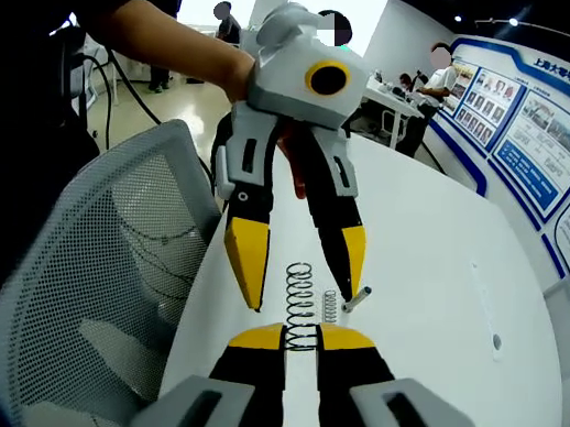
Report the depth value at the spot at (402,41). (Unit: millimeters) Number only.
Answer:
3040
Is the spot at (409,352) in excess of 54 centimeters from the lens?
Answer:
no
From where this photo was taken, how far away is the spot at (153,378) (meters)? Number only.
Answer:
0.211
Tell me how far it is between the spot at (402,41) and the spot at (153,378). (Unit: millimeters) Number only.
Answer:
5037
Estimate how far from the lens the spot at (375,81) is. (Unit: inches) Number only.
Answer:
93.7
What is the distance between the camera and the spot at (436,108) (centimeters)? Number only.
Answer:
198.5
